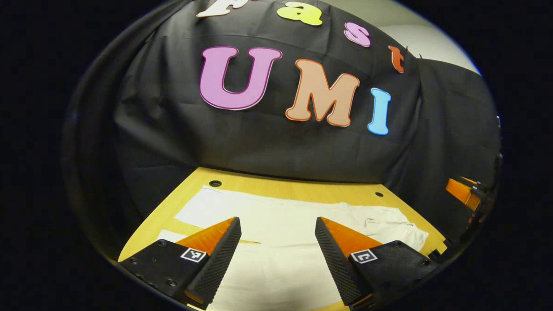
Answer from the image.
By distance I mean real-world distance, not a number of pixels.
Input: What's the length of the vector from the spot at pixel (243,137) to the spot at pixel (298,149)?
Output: about 234 millimetres
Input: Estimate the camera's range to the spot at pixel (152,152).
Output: about 532 millimetres
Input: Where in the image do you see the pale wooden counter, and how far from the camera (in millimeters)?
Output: (303,190), 610 millimetres
